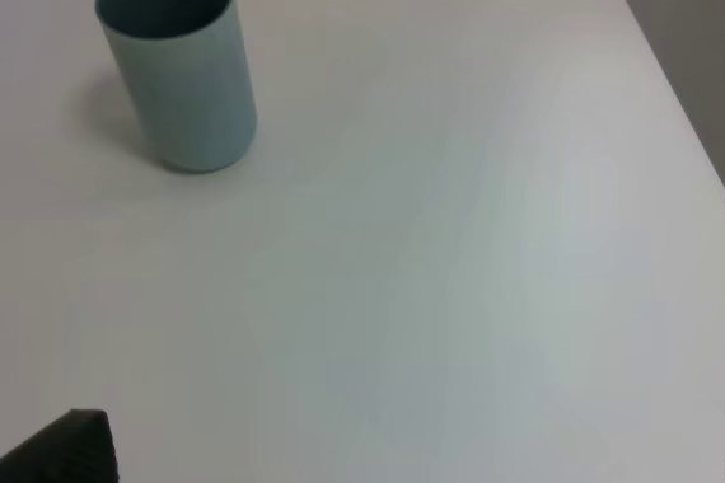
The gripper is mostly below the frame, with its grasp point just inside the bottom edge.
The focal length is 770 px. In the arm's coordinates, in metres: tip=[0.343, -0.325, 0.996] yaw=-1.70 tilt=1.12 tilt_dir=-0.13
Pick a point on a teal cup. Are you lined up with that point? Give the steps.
Teal cup: at (179, 71)
Spot straight below the gripper: below the image
Offset right in the image ≈ -0.112 m
Offset up in the image ≈ 0.292 m
Image right, in the arm's axes = (cos(yaw), sin(yaw)) = (cos(-1.70), sin(-1.70)) = (-0.129, -0.992)
Image up, in the arm's axes = (-sin(yaw), cos(yaw)) = (0.992, -0.129)
Move = offset right × image right + offset up × image up = -0.112 × (-0.129, -0.992) + 0.292 × (0.992, -0.129) = (0.304, 0.073) m
Goal = tip + move = (0.343, -0.325) + (0.304, 0.073) = (0.647, -0.252) m
Length of the move = √(0.304² + 0.073²) = 0.313 m
Lined up (within 0.02 m)? 0.313 ≥ 0.02, so no
